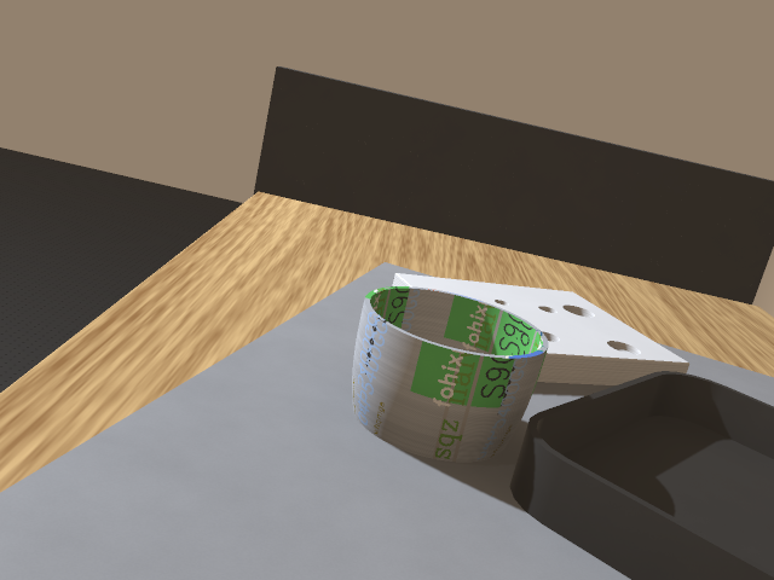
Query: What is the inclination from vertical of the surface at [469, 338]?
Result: 3°
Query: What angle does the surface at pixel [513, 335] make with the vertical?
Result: 1°
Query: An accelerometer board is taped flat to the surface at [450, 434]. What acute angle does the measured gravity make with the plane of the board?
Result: 10°
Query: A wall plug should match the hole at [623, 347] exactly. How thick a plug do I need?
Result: 2.2 centimetres
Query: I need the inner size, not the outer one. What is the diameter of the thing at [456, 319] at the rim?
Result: 8.3 centimetres
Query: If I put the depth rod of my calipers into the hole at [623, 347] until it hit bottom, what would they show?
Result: 0.4 centimetres
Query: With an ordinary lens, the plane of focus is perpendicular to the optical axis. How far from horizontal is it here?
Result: 74°
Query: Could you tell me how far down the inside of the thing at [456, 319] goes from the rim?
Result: 5.0 centimetres
